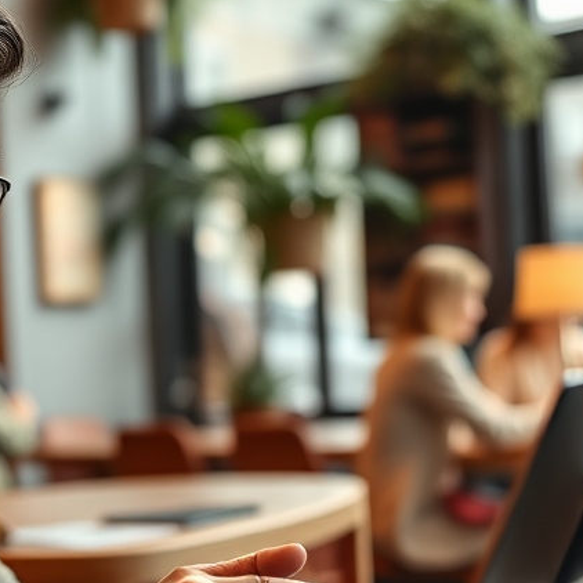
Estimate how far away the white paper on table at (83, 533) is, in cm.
256.6
